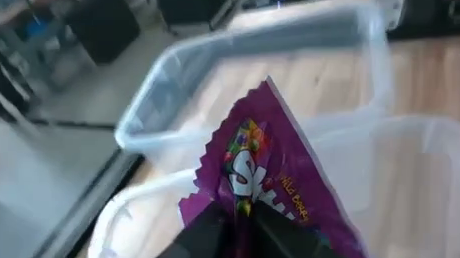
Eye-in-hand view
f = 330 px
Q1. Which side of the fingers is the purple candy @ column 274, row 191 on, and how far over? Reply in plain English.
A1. 1.0 centimetres right.

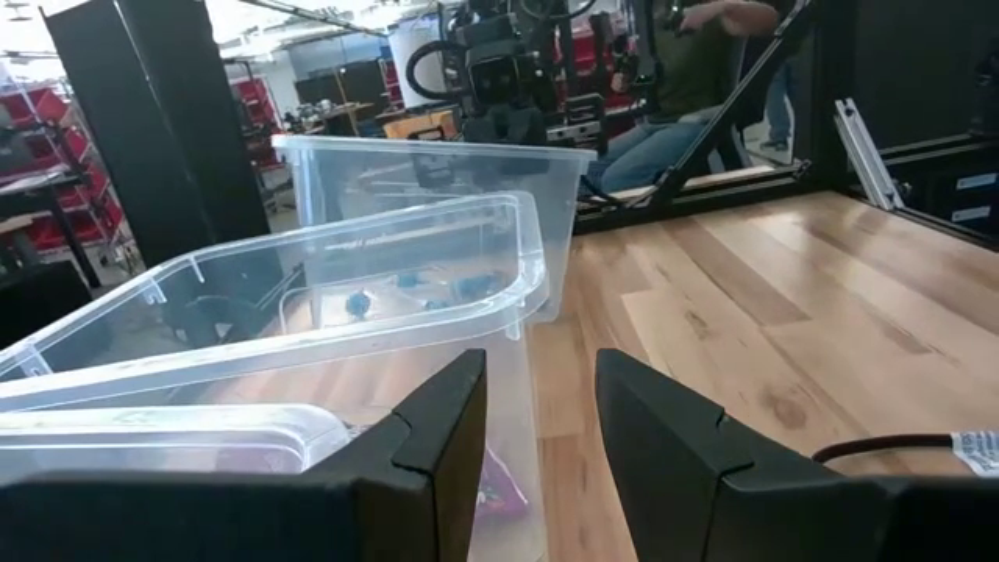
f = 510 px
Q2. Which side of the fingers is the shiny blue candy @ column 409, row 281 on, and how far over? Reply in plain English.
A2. 7.1 centimetres left.

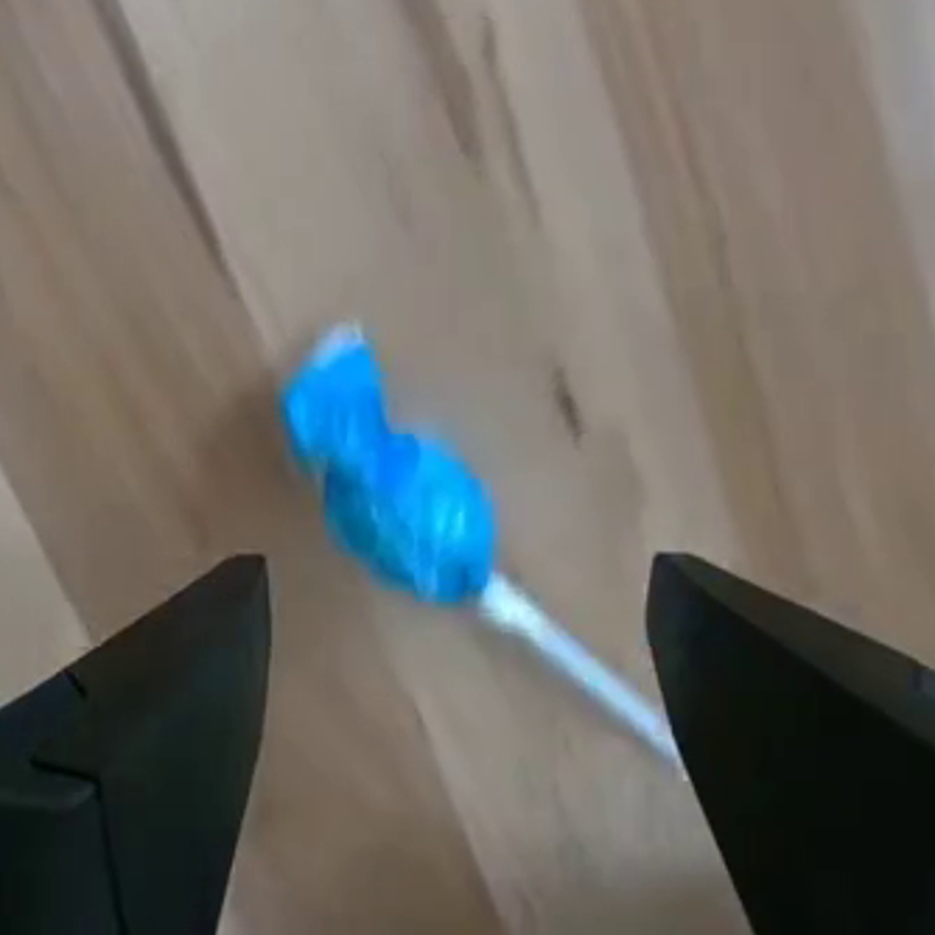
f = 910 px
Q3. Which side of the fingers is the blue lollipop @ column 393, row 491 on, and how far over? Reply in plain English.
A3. 1.0 centimetres left.

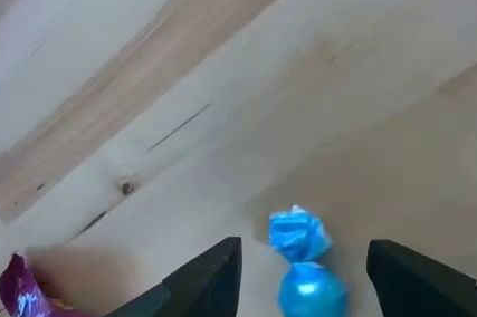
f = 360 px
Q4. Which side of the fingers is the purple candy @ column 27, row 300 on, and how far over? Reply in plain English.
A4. 11.1 centimetres left.

